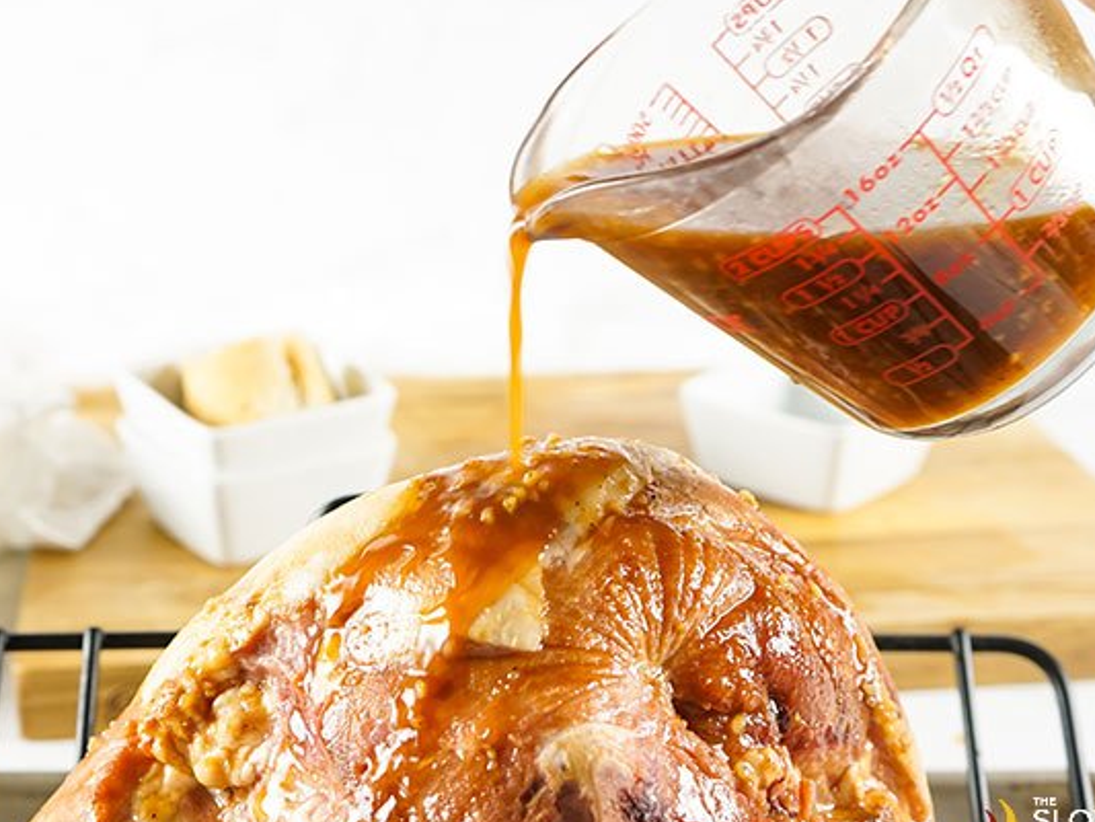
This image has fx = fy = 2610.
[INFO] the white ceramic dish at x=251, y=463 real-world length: 8.6 cm
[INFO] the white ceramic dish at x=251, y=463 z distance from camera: 85.2 cm
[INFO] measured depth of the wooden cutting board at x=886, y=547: 87.9 cm
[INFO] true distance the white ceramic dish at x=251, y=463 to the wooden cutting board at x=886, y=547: 21.6 cm
